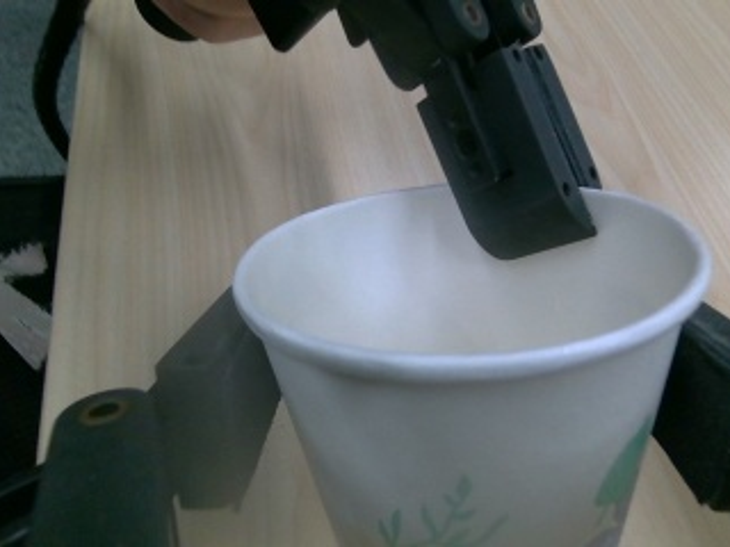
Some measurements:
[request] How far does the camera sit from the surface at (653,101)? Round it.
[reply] 27 cm
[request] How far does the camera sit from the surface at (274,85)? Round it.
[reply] 24 cm
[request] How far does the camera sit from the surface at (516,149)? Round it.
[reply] 8 cm
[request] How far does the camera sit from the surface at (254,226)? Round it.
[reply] 20 cm
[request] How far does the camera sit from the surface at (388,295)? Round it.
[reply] 10 cm
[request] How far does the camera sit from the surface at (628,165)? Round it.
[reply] 24 cm
